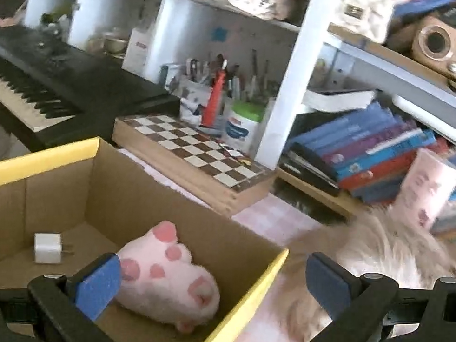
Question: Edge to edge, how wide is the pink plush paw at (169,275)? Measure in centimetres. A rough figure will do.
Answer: About 10 cm.

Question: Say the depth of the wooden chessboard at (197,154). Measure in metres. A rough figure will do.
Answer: It's 0.58 m away.

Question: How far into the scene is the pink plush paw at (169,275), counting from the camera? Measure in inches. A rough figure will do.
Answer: Maybe 12 in.

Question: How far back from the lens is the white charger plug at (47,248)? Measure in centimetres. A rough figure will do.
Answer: It's 32 cm away.

